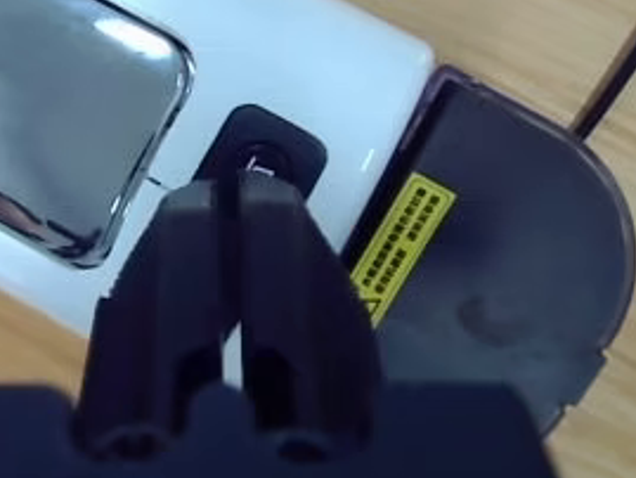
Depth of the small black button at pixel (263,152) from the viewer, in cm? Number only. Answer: 13.0
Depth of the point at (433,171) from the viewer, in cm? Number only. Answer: 18.3
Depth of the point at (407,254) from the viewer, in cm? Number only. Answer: 18.6
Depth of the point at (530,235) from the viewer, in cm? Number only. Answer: 18.4
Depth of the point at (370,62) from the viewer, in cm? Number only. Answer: 14.1
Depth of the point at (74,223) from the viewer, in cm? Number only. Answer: 13.4
